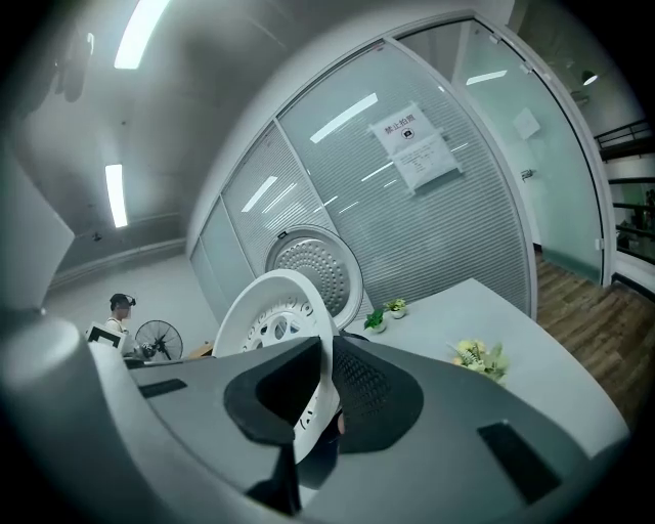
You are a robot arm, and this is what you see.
Give the depth of the surface at x=279, y=171 relative to the camera. Answer in meters. Round it.
~1.1 meters
What distance is the surface at x=357, y=180 from the camera at (meters)? Round it.
~0.9 meters
What's the range from the camera to the surface at x=195, y=298 (meters)? Round it.
~2.6 meters
Compare the depth of the surface at x=200, y=236 and the surface at x=333, y=192. Which is farther?
the surface at x=200, y=236
I want to know how far the surface at x=201, y=254 is from the camera. Answer in meters. Round it.
~2.3 meters
Could you tell me how far apart the surface at x=357, y=180 and the surface at x=195, y=298 really are (meters)? Round it.
~3.6 meters
Q: distance between the surface at x=191, y=332 and the surface at x=200, y=236 (meters)? Round it.
~1.9 meters
Next, the distance between the surface at x=279, y=171 and the surface at x=201, y=254. Answer in meters. Round it.
~2.3 meters
